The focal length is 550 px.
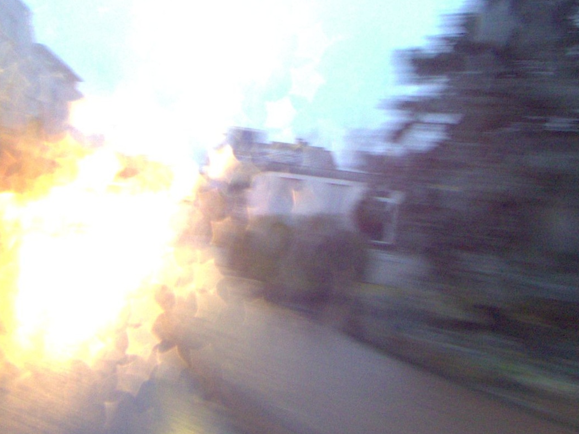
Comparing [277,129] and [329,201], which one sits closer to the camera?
[277,129]

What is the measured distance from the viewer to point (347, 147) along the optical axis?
8323 millimetres

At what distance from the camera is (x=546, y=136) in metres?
6.75

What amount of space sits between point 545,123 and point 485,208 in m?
2.55

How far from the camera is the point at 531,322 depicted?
6708mm

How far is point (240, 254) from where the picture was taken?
475 inches

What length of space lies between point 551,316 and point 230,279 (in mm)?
5841

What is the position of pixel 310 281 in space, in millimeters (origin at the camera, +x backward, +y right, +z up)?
(-8909, 309, -1003)

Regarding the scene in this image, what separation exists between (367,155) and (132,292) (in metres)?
4.30

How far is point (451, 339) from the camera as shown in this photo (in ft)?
21.9

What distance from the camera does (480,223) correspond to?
7.32 metres

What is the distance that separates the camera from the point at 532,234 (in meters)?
6.64

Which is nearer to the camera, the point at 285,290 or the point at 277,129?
the point at 285,290

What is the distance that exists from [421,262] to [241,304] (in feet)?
9.88

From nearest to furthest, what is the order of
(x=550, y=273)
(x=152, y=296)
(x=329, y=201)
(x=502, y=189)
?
1. (x=502, y=189)
2. (x=550, y=273)
3. (x=152, y=296)
4. (x=329, y=201)

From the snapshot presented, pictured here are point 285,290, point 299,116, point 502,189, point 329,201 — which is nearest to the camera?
point 502,189

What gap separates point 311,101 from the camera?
12.9 m

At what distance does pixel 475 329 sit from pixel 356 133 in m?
3.15

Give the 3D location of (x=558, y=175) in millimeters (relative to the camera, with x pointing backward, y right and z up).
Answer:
(-6063, 2779, 416)

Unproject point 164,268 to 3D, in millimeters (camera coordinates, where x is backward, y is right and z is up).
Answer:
(-11927, -2787, -1106)

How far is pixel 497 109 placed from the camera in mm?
6360

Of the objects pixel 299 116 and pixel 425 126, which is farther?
pixel 299 116

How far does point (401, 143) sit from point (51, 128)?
3462 cm
